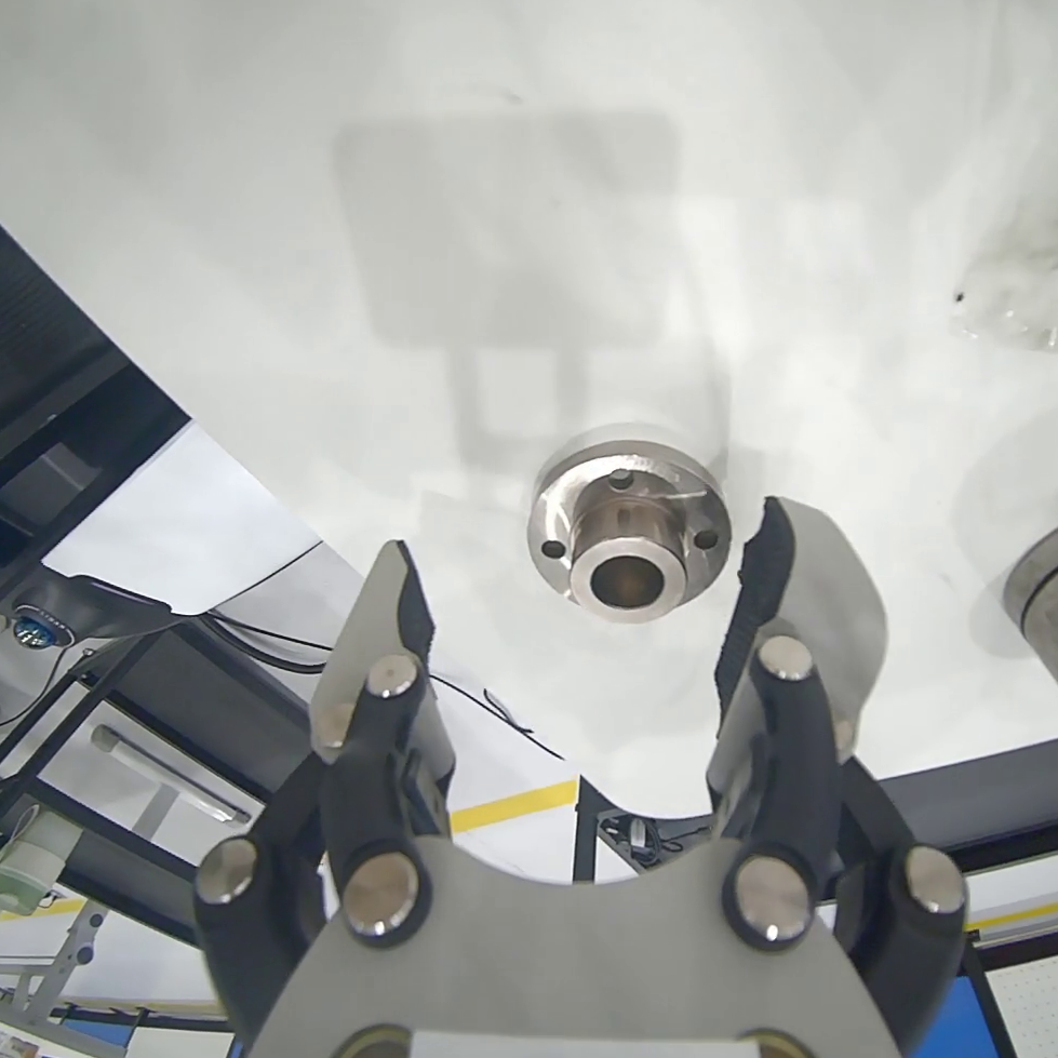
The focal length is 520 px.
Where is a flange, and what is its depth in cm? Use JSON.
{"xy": [630, 541], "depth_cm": 12.4}
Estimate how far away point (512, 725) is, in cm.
112.7
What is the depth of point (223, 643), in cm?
101.5
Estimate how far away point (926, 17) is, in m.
0.078
